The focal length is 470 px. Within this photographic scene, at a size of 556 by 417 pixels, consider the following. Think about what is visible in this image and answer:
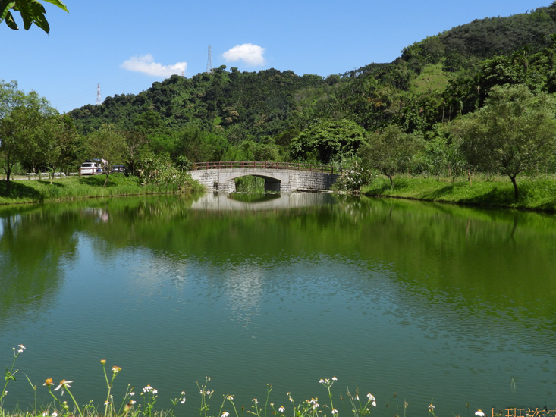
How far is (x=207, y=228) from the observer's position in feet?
88.8

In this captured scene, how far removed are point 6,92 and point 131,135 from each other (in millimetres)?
21613

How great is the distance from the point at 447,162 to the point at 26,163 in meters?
42.3

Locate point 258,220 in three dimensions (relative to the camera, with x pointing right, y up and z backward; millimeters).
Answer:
(-1335, -794, -31972)

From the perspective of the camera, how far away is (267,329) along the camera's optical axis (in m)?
10.3

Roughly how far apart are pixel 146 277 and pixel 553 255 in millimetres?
15183

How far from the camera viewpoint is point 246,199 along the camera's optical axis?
2124 inches

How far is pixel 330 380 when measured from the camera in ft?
25.3

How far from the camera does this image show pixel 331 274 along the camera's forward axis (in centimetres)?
1557

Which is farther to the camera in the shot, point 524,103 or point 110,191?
point 110,191

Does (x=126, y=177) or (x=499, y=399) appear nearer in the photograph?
(x=499, y=399)

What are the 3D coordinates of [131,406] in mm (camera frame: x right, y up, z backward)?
(-1611, -2174, -5239)

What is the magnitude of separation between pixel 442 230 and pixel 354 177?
30.5 metres

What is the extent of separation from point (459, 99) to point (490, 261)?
68064 millimetres

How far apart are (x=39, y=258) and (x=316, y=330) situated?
12612 millimetres

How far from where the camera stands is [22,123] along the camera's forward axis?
121 feet

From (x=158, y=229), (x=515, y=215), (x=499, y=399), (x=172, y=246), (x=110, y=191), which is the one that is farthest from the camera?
(x=110, y=191)

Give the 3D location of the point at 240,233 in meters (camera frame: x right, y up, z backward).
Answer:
(-1.98, -1.36, -25.22)

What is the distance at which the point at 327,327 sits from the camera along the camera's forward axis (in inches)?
414

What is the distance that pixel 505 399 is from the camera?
23.3ft

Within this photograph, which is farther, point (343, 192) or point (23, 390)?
point (343, 192)

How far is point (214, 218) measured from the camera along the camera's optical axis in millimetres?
32231

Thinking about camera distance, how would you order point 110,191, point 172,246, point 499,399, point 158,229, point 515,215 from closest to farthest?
point 499,399 < point 172,246 < point 158,229 < point 515,215 < point 110,191
